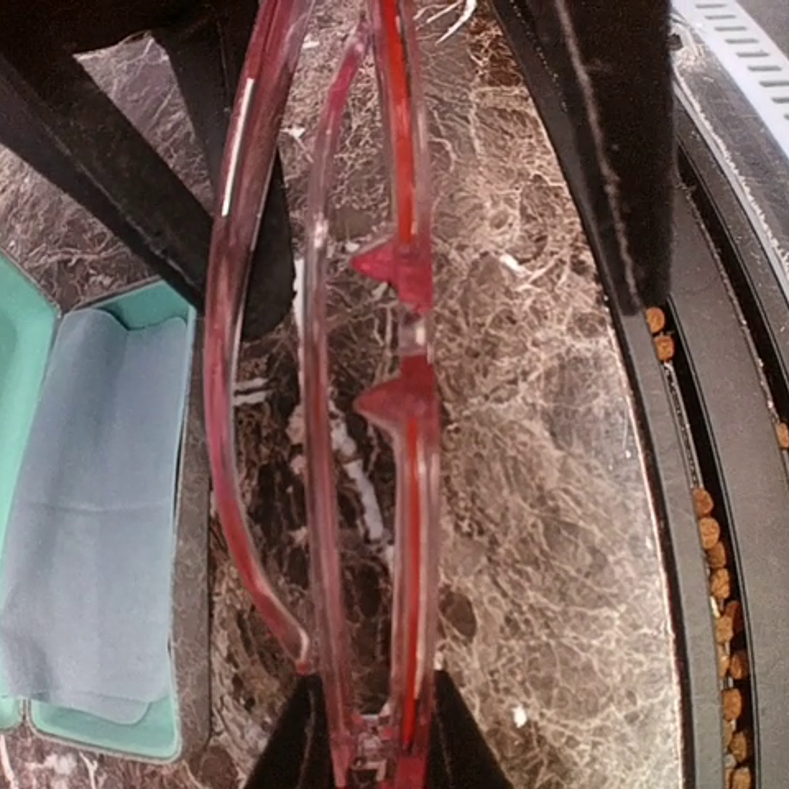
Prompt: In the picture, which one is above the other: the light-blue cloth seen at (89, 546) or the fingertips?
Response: the light-blue cloth seen at (89, 546)

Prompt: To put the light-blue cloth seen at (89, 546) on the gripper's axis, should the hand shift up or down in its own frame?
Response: down

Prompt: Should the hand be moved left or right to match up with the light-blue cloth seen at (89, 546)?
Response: left

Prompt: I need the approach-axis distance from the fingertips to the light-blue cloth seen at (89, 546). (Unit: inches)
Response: about 2.9 in

